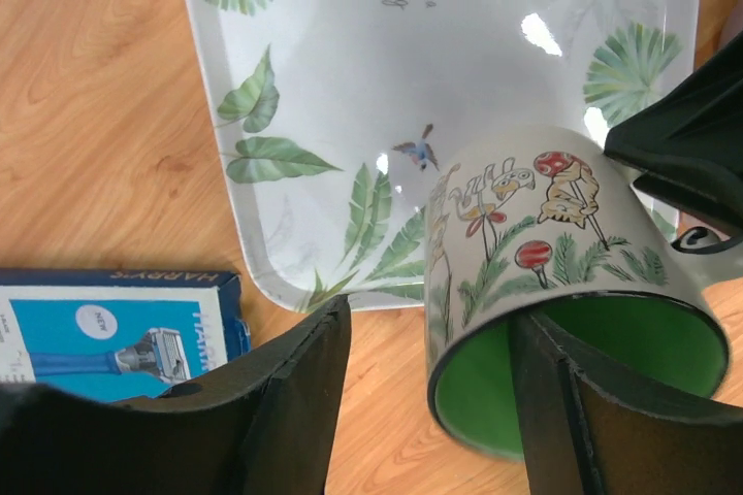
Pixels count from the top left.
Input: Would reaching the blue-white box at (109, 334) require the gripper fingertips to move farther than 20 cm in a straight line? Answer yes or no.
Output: Yes.
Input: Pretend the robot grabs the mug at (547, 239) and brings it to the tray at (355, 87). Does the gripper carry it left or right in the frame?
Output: left
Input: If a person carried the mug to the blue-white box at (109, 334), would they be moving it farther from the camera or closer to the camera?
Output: farther
